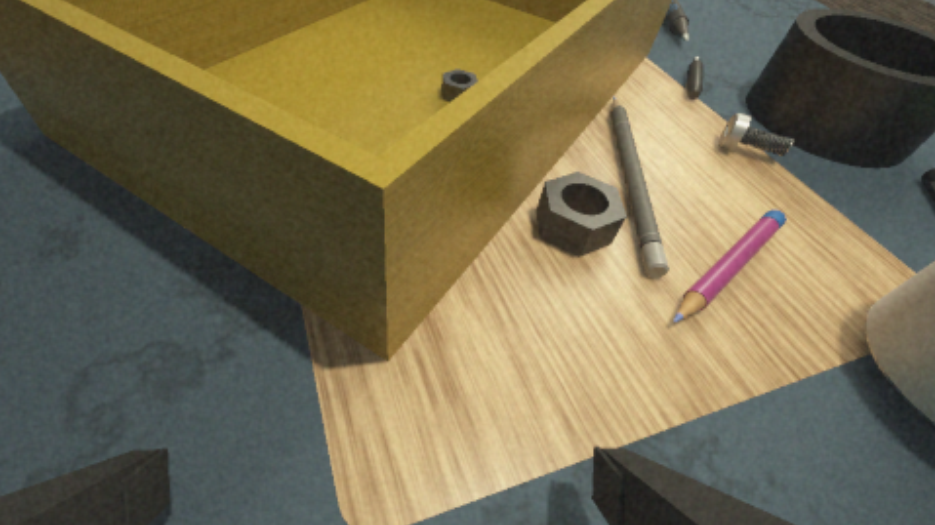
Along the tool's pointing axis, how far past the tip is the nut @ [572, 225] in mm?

70 mm.

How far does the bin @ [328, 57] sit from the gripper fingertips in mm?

253 mm.

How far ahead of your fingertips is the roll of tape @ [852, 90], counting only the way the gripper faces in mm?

120 mm.

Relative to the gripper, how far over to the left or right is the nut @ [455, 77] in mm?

Right 28 mm.

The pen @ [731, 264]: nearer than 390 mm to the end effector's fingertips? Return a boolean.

True

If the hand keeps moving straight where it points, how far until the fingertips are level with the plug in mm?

178 mm.

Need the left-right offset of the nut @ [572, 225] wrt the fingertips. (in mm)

Right 70 mm.

